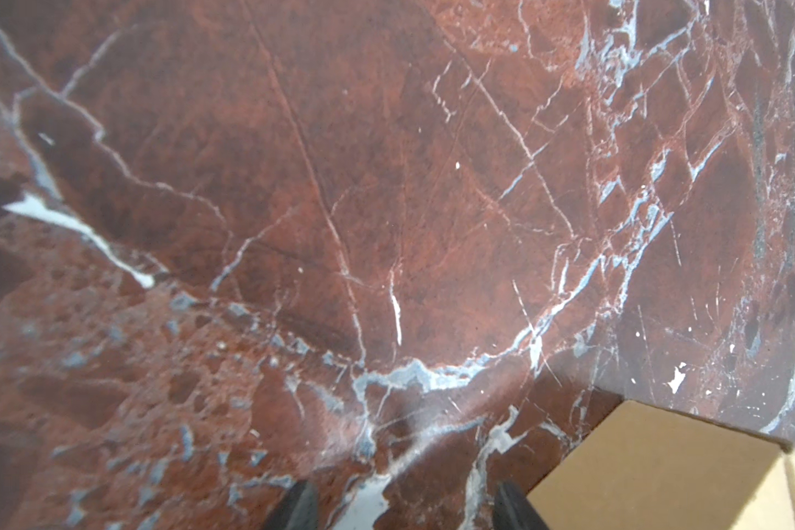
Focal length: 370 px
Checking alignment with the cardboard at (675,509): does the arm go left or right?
My answer: right.

